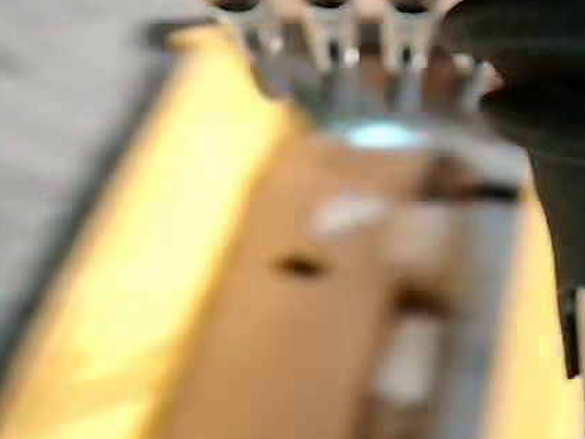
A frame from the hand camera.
**Question:** Estimate the extra distance from the camera to the point at (202, 266) compared with the point at (467, 70). A rough figure will do.
**Answer:** 53 cm

**Question:** Tell me how far into the scene the point at (338, 32) sits, measured from the camera. A rough figure will do.
**Answer:** 12 cm

**Question:** Estimate the camera's range to the point at (136, 413). A rough figure will do.
**Answer:** 58 cm

